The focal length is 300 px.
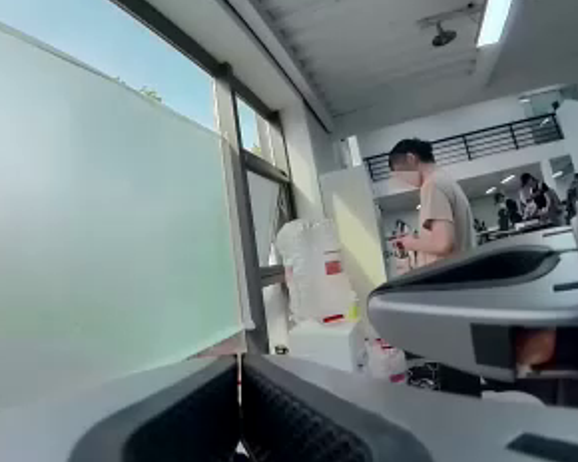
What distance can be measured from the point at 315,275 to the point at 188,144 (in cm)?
96.0

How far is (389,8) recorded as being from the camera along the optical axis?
2022 millimetres

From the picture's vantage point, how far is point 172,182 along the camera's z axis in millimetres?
1351

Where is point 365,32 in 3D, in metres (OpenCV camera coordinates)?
(0.713, -1.671, 2.285)

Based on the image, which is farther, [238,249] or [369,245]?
[369,245]

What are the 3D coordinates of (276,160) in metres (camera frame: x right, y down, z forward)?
(-0.114, -0.672, 2.805)

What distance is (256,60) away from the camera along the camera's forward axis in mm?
1986

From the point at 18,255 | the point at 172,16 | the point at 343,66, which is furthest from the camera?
the point at 343,66

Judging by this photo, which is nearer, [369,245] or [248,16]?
[248,16]

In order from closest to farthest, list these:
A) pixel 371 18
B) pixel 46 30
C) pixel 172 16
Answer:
pixel 46 30 → pixel 172 16 → pixel 371 18

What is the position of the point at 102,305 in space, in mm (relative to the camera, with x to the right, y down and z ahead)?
(-630, 271, 897)

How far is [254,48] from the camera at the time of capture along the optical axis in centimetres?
185.0

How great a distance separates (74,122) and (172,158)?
0.550 m

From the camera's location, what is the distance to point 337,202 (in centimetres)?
265.7

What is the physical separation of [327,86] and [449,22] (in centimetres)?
135.9

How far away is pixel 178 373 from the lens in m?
0.092

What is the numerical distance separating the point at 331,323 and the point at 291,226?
462mm

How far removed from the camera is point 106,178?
0.983m

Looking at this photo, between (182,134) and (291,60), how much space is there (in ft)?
4.198

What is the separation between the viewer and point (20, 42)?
2.120ft

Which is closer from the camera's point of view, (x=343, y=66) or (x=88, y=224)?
(x=88, y=224)

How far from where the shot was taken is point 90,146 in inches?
36.45

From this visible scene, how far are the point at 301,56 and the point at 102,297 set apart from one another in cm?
254.5
